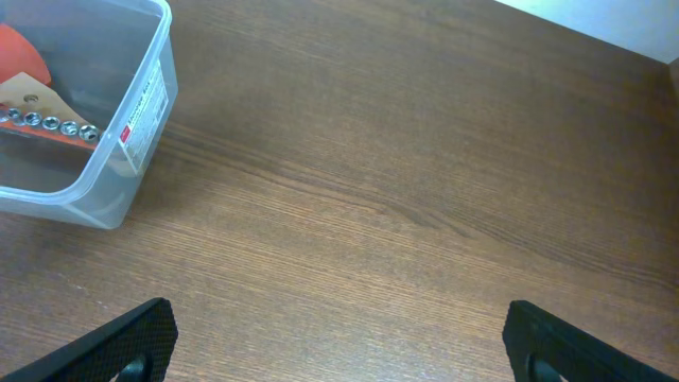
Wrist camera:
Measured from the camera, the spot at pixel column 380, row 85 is 16.9 in away.
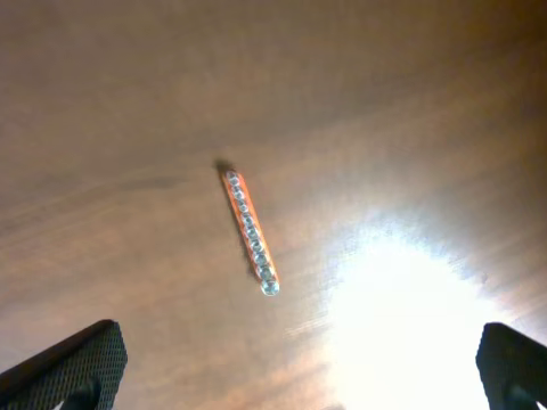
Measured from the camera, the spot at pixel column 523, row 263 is 15.7 in away.
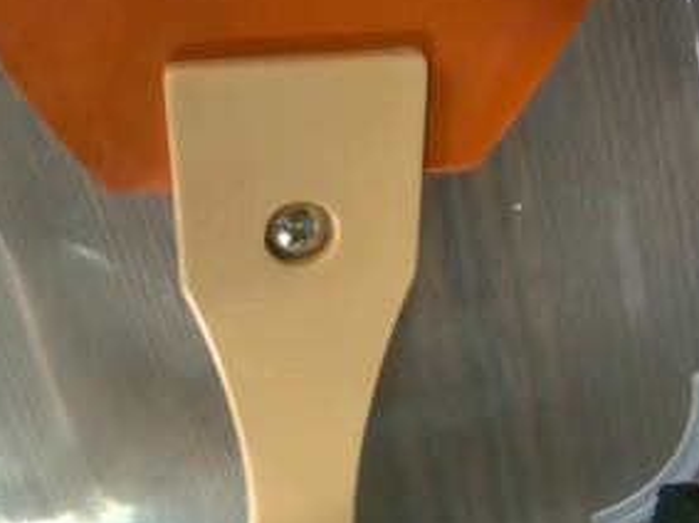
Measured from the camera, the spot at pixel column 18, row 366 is 5.9 in away.
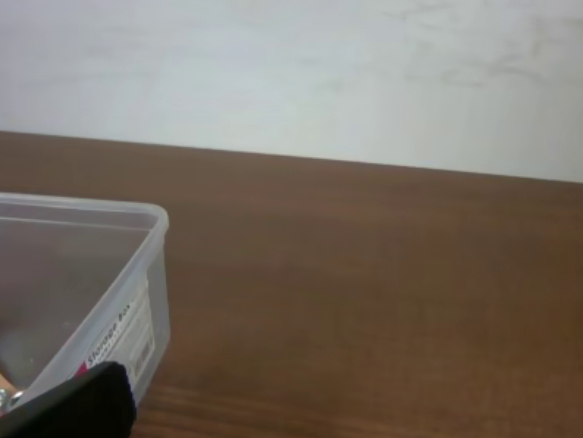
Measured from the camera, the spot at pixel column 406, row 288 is 15.6 in away.
